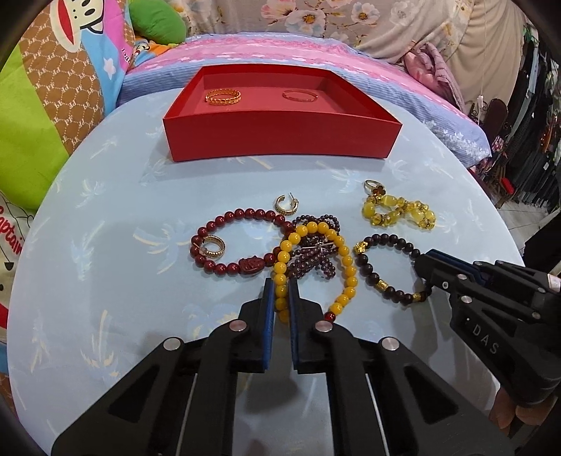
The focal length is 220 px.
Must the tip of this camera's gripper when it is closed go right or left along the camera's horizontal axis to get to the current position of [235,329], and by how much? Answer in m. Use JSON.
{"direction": "left", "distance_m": 0.017}

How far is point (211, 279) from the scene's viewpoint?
13.0 centimetres

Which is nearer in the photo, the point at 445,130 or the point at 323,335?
the point at 323,335

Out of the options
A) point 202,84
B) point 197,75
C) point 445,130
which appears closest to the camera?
point 197,75

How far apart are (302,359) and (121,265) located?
5.41 inches

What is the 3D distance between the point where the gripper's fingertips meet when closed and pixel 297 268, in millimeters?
14

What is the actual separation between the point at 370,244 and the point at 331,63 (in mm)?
576

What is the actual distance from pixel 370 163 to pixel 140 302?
9.87 inches

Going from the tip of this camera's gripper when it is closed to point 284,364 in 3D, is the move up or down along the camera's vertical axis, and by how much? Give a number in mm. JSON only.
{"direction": "down", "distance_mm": 42}

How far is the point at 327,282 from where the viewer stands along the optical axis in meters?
0.136

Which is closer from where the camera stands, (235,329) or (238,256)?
(235,329)

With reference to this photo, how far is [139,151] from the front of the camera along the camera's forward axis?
7.90 inches

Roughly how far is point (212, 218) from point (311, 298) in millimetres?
91

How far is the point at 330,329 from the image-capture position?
0.074m

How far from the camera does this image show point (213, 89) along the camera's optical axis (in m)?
0.321

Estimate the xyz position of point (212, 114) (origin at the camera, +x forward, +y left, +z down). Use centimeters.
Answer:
(15.6, 5.7, -9.5)

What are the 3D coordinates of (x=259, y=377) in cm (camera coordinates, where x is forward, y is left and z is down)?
(9.8, 1.2, 8.2)

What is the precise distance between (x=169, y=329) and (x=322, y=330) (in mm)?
91

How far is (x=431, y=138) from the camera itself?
0.321m

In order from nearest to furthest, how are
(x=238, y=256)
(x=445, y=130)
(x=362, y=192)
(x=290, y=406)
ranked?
(x=290, y=406) < (x=238, y=256) < (x=362, y=192) < (x=445, y=130)

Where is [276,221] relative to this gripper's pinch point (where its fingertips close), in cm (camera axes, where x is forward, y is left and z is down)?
(2.7, 0.3, -3.9)

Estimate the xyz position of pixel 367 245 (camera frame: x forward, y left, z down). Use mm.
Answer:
(154, -66, 13)

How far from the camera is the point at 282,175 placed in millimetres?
192

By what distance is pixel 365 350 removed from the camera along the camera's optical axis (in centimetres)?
6.8

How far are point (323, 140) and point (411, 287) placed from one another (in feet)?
0.513

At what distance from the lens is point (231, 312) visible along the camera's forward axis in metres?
0.119

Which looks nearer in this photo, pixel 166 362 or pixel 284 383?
pixel 166 362
